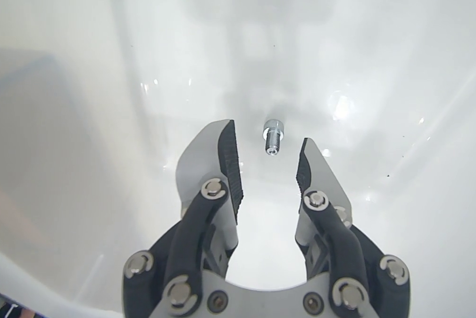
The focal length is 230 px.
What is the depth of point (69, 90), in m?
0.129
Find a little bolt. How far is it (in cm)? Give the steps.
Pixel: (273, 138)
Edge pixels: (273, 119), (273, 155)
Apparent span = 155 − 119 = 36 px
True span ≈ 2.2 cm
Depth = focal length × true span ÷ apparent span = 230 × 2.2 ÷ 36 = 14.1 cm
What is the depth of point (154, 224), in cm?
20.3
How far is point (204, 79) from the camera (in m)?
0.122
